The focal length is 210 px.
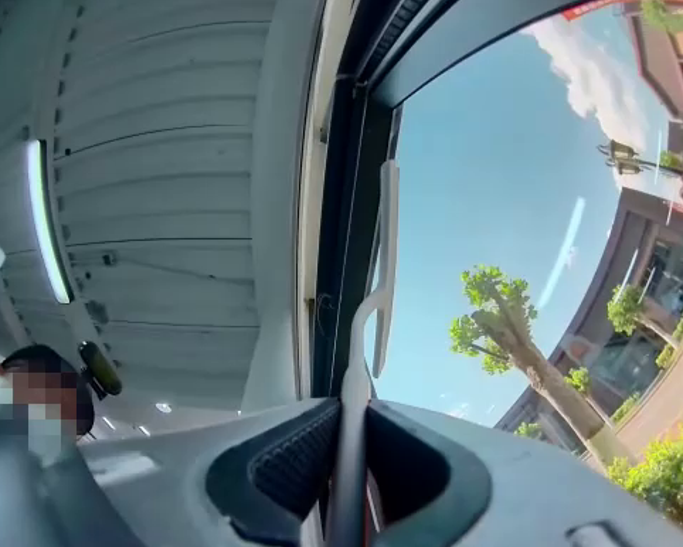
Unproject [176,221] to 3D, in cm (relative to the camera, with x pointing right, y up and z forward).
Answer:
(-106.4, 34.9, 120.4)

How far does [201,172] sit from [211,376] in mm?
1670

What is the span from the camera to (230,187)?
1.195m

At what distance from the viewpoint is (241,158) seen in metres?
1.143

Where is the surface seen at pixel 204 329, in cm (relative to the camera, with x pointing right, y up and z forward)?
(-108.7, -42.2, 151.5)

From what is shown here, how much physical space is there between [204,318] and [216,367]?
0.524 meters

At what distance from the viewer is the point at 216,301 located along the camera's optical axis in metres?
1.447

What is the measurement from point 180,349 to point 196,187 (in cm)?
131.7

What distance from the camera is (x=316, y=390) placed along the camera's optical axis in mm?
511

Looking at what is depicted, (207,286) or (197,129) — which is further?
(207,286)

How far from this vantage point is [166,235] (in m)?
1.220

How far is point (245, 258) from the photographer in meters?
1.368

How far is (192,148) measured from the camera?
3.499ft

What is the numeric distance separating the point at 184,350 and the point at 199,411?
71.9 cm

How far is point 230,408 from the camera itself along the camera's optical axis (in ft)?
5.954

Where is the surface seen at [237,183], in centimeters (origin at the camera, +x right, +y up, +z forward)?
(-62.4, 54.4, 119.2)

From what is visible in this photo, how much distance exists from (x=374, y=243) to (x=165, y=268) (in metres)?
1.580

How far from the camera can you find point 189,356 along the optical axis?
157.9 centimetres

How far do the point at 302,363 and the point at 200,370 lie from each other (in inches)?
71.77
